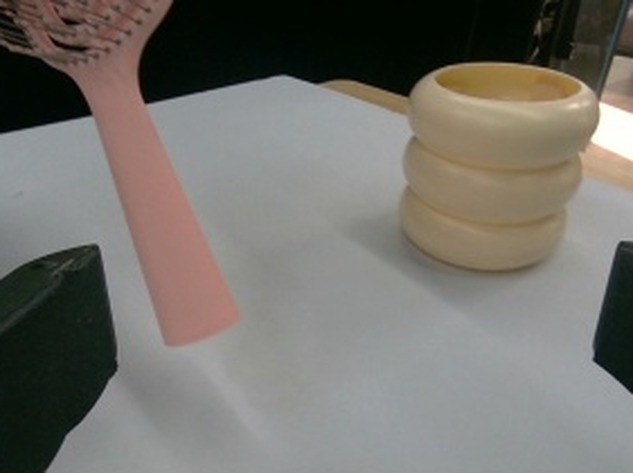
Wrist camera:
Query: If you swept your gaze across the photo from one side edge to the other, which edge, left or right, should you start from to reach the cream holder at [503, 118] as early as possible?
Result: Right.
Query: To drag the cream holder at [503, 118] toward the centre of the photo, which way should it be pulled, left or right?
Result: Left.
